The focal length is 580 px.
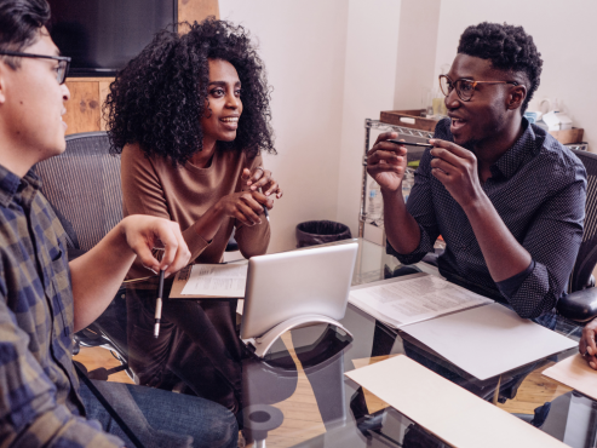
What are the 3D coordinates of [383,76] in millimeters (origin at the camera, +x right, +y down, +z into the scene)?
(496, -854, 3389)

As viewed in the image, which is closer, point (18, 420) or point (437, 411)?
point (18, 420)

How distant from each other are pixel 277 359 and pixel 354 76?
2709 mm

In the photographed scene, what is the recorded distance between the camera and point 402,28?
3.28m

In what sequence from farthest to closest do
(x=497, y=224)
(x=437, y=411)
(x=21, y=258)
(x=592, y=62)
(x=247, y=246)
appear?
(x=592, y=62) > (x=247, y=246) > (x=497, y=224) > (x=437, y=411) > (x=21, y=258)

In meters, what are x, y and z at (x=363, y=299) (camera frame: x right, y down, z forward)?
(0.16, 0.18, 1.40)

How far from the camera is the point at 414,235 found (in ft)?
5.49

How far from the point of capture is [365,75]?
138 inches

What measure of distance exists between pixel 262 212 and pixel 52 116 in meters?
0.87

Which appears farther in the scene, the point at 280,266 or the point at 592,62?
the point at 592,62

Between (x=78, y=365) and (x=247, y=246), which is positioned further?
(x=247, y=246)

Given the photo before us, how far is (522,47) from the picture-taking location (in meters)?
1.57

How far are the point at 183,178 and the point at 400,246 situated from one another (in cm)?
71

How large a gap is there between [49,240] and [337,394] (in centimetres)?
55

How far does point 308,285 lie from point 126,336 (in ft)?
1.33

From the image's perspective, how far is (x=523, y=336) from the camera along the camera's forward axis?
1.23 m

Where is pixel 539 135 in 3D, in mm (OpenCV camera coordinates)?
(686, -253, 1627)

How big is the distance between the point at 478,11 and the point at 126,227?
2662mm

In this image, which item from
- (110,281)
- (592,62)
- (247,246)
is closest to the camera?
(110,281)

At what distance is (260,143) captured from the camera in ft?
6.74

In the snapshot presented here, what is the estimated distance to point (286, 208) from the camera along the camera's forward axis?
360cm

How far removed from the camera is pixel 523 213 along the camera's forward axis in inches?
59.6

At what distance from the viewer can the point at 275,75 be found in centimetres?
335
